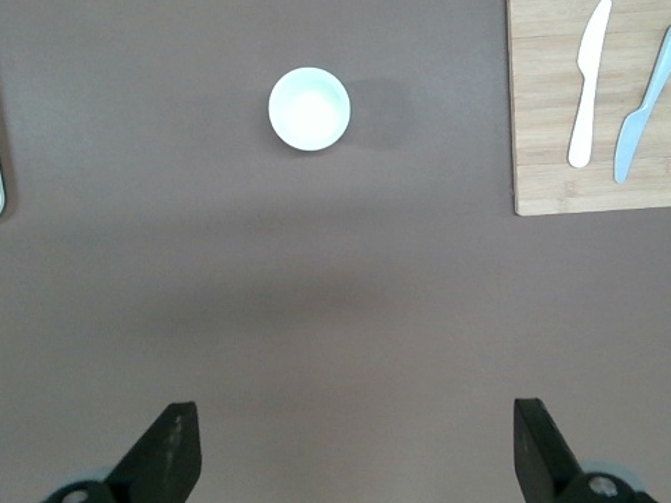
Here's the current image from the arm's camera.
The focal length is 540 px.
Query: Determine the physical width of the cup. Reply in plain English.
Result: About 8.0 cm, judging by the image.
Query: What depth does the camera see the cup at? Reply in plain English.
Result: 55.2 cm or so.
